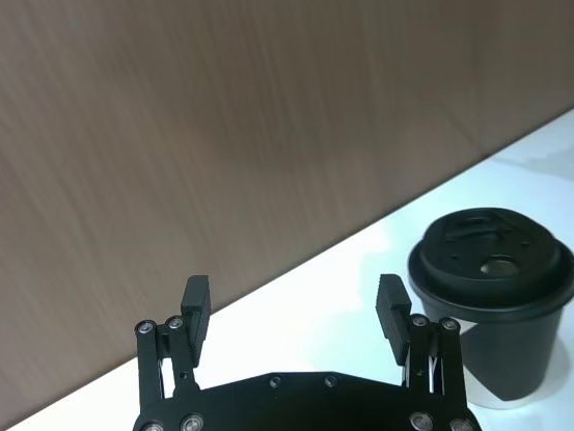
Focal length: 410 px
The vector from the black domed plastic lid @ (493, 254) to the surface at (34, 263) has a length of 13.2 in.
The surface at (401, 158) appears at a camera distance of 19.5 in.
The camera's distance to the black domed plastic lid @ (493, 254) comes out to 9.1 in.
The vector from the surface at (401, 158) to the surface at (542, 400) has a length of 11.8 in.
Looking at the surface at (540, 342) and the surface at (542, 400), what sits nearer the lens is the surface at (540, 342).
